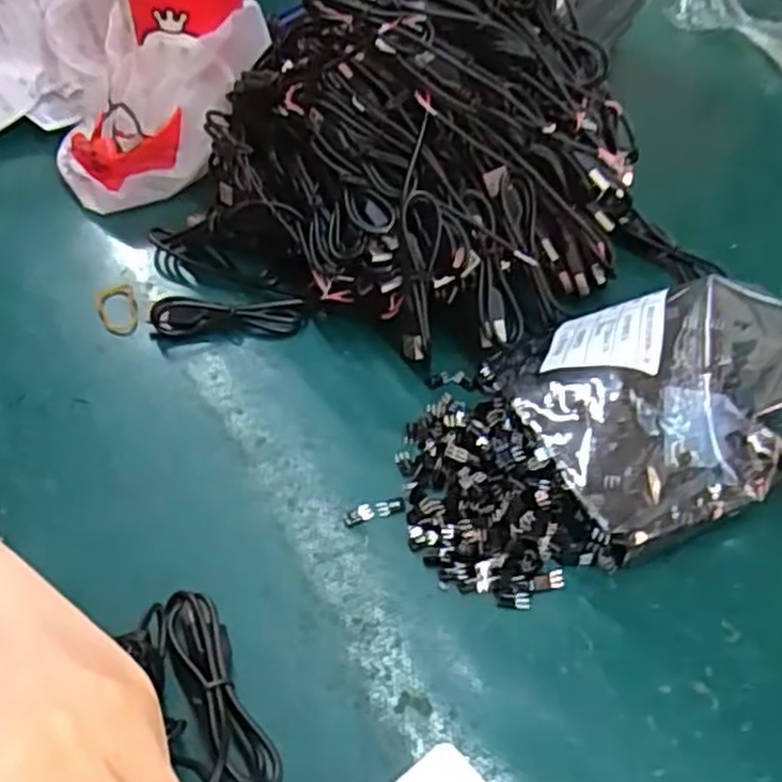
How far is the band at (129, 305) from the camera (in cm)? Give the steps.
Edges: (119, 284), (119, 336)
Actual size ≈ 2.8 cm
Size in the image = 336 - 284 = 52 px
Focal length ≈ 790 px
Distance from the camera = focal length × actual size / size in the image = 790 × 2.8 / 52 = 42.5 cm
